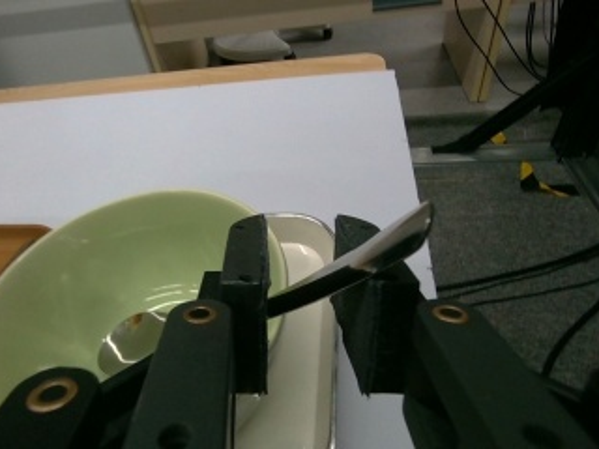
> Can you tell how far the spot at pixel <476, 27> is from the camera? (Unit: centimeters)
~133.1 cm
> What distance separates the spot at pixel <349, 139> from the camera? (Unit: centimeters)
~32.0 cm
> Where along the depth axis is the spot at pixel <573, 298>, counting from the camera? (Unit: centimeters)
~90.0 cm
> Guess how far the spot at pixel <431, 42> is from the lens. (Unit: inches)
~74.8 in
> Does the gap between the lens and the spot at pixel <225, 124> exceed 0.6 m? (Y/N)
N
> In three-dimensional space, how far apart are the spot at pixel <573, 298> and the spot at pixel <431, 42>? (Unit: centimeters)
~140.6 cm
